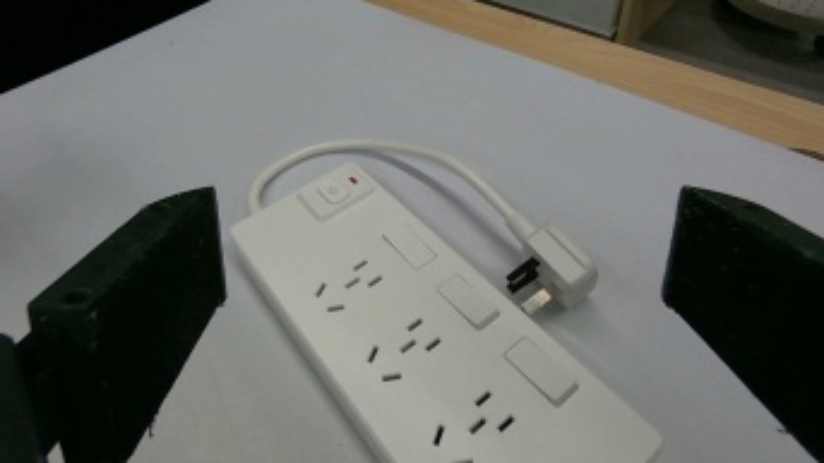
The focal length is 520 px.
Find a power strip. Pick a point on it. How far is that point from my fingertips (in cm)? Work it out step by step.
Where the fingertips would meet: at (436, 205), depth ≈ 11.2 cm
Power strip: at (428, 351), depth ≈ 22.7 cm
Forward = object depth - fingertip depth = 22.7 - 11.2 = 11.5 cm
Right of the fingertips ≈ 0.6 cm
Down from the fingertips ≈ 7.1 cm
Straight-line distance = √(forward² + right² + down²) = √(11.5² + 0.6² + 7.1²) = 13.5 cm
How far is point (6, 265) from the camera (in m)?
0.314
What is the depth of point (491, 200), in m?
0.287
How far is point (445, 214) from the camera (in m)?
0.317
